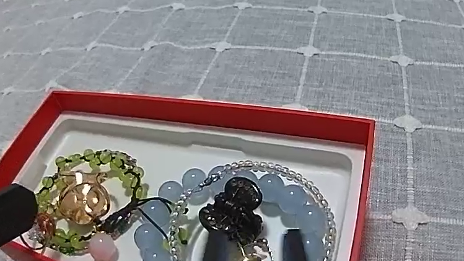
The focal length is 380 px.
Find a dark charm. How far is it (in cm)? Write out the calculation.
Pixel: (230, 214)
Endpoints: (218, 194), (260, 233)
Size in the image = sqrt((260 - 218)^2 + (233 - 194)^2) = 57 px
Real size: about 2.3 cm
Depth = focal length * real size / size in the image = 380 * 2.3 / 57 = 15.3 cm
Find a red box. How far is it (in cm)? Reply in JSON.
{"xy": [347, 130], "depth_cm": 16.2}
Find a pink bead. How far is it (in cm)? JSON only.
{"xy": [103, 250], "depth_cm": 14.9}
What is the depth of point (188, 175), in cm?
16.5
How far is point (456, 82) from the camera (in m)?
0.26
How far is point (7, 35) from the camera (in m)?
0.44
